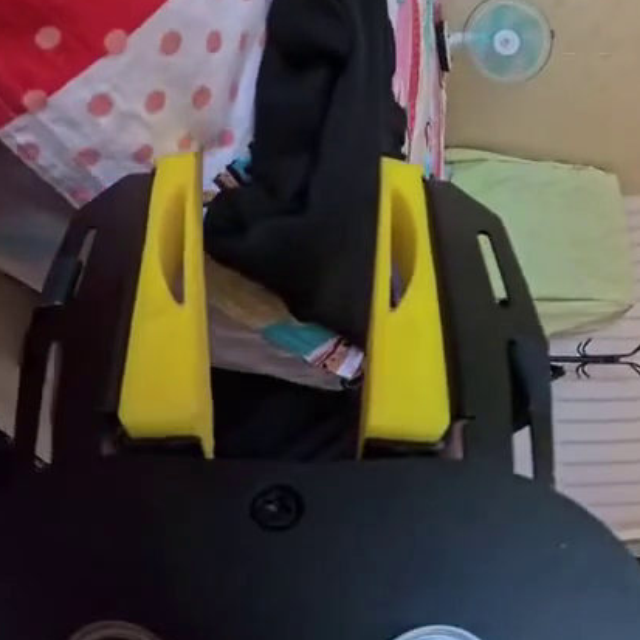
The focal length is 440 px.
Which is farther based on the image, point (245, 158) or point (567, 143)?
point (567, 143)

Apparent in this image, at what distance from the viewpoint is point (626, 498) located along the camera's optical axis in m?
2.192

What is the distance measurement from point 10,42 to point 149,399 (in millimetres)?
118

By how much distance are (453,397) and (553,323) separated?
8.391 feet

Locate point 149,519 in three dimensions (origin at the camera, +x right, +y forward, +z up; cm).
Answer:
(-2.1, 5.5, -2.8)

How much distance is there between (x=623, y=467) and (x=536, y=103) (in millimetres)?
2104

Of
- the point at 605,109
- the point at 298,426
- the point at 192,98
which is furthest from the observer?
the point at 605,109

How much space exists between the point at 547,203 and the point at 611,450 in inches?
58.46

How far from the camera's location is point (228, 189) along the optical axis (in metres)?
0.201

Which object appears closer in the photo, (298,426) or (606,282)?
(298,426)

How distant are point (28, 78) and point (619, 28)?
2109mm

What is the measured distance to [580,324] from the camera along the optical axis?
233.9 cm

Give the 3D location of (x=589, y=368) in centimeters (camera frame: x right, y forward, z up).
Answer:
(153.5, 233.6, -37.6)

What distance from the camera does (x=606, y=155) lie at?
2.085 m

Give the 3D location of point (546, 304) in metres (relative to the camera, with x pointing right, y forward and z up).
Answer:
(1.206, 2.222, 0.017)

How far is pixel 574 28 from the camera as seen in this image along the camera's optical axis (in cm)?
137.6

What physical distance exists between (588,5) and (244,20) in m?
1.894

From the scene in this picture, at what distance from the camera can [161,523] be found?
54mm

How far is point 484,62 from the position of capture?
149.1cm

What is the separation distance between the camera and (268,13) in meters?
0.177

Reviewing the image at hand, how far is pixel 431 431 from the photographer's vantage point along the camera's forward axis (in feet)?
0.234

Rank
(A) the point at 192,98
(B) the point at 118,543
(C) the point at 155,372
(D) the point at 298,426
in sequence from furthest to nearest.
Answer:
(D) the point at 298,426
(A) the point at 192,98
(C) the point at 155,372
(B) the point at 118,543

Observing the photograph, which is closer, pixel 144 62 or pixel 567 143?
pixel 144 62
